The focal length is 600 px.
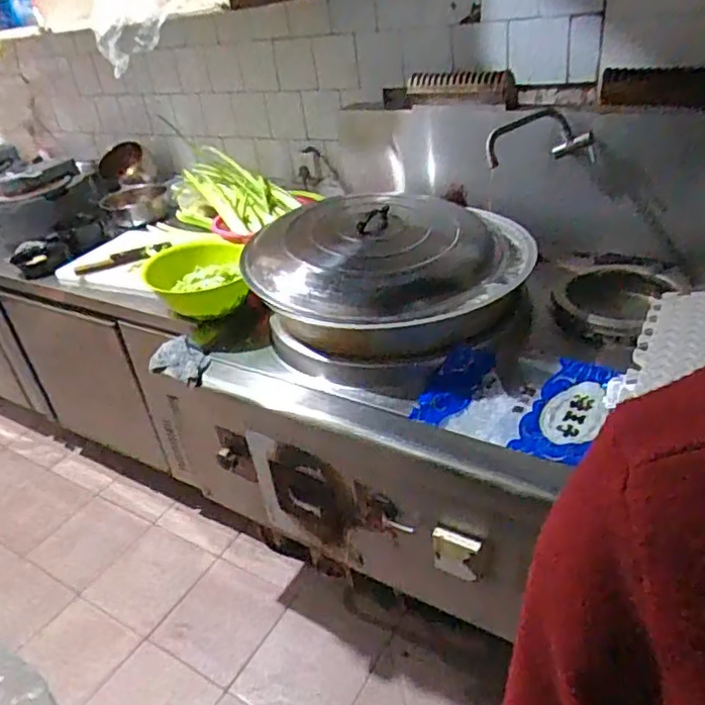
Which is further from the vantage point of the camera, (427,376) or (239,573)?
(239,573)

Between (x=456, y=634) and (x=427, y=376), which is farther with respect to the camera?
(x=456, y=634)

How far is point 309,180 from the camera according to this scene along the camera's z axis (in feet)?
7.651

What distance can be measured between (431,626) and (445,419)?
78.8cm

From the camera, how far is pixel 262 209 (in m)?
1.870

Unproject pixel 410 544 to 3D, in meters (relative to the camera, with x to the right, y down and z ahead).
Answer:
(0.114, 0.378, 1.182)

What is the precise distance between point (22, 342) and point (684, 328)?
214.4 cm

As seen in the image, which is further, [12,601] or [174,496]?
[174,496]

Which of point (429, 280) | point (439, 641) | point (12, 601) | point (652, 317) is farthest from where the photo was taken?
point (12, 601)

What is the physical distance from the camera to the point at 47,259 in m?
1.992

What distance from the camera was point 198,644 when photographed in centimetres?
170.2

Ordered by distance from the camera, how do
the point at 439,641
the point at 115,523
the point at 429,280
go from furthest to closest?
the point at 115,523
the point at 439,641
the point at 429,280

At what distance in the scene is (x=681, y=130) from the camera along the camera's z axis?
4.632ft

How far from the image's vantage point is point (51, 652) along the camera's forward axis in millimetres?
1703

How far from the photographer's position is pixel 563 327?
4.511ft

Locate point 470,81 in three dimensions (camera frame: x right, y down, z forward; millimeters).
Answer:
(309, -713, 1581)

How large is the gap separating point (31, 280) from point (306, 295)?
1.124 metres

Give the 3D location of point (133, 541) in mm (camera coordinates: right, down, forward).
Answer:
(-754, 653, 2074)

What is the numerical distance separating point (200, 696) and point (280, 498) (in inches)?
23.92

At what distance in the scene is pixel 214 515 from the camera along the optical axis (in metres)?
2.174

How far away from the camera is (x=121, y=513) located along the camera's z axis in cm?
218.3

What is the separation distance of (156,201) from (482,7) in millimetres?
1356

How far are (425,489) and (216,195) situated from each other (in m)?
1.336
